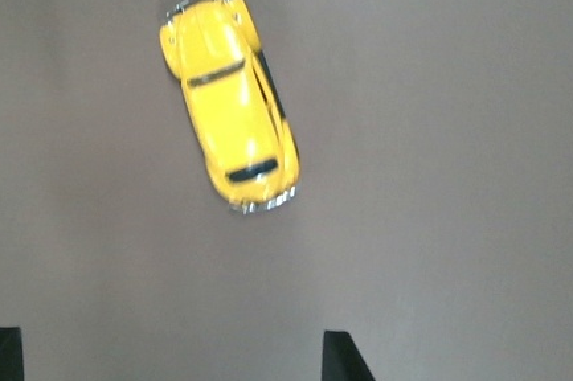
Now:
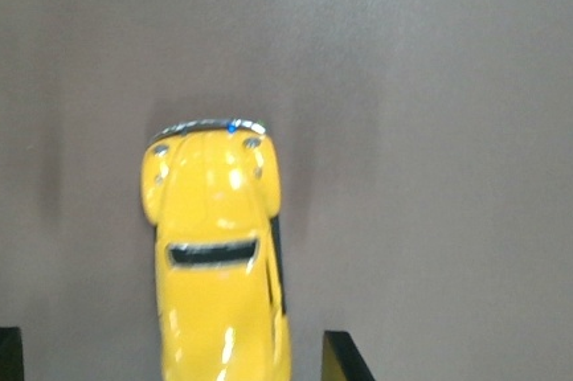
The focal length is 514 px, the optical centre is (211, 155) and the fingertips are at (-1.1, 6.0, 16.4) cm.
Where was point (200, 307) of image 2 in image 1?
[216, 107]
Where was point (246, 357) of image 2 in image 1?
[257, 134]
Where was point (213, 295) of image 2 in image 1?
[223, 97]
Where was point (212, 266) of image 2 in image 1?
[217, 81]
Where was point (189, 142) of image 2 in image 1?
[186, 13]
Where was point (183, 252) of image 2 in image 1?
[198, 79]
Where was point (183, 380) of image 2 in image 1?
[219, 160]
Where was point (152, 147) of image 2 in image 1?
[162, 20]
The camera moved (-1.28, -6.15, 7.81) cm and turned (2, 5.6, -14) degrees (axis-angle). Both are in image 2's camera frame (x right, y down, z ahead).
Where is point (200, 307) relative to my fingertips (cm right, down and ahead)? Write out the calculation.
Match in image 1: (216, 107)
Lens distortion: small
Corrected for the turn = (216, 107) rotated by (-2, -5.6, 14) degrees = (176, 121)
Parallax in y = 121 − 307 = -186 px
Pixels from centre = 121 − 155 = -34 px
Depth = (focal length × move down − pixels from centre × move ahead) ÷ parallax = (514 × (-6.15) − (-34) × 7.81) ÷ (-186) = (-3161.1 − (-265.54)) ÷ (-186) = -2895.56 ÷ (-186) = 15.6 cm
Right of the camera = (x − centre x) × depth ÷ focal length = (200 − 211) × 15.6 ÷ 514 = -0.3 cm
Down from the camera = (y − centre y) × depth ÷ focal length = (307 − 155) × 15.6 ÷ 514 = 4.6 cm
Offset = (right, down, depth) − fingertips = (-0.3, 4.6, 15.6) − (-1.1, 6.0, 16.4) = (0.8, -1.4, -0.8) cm
If I closed now, would that point be between the fingertips? maybe
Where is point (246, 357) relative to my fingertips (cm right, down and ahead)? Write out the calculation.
Match in image 1: (257, 134)
Lens distortion: small
Corrected for the turn = (257, 134) rotated by (-2, -5.6, 14) degrees = (209, 157)
Parallax in y = 157 − 357 = -200 px
Pixels from centre = 157 − 155 = 2 px
Depth = (focal length × move down − pixels from centre × move ahead) ÷ parallax = (514 × (-6.15) − 2 × 7.81) ÷ (-200) = (-3161.1 − 15.62) ÷ (-200) = -3176.72 ÷ (-200) = 15.9 cm
Right of the camera = (x − centre x) × depth ÷ focal length = (246 − 211) × 15.9 ÷ 514 = 1.1 cm
Down from the camera = (y − centre y) × depth ÷ focal length = (357 − 155) × 15.9 ÷ 514 = 6.2 cm
Offset = (right, down, depth) − fingertips = (1.1, 6.2, 15.9) − (-1.1, 6.0, 16.4) = (2.2, 0.2, -0.5) cm
If I closed now, would that point be between the fingertips? maybe
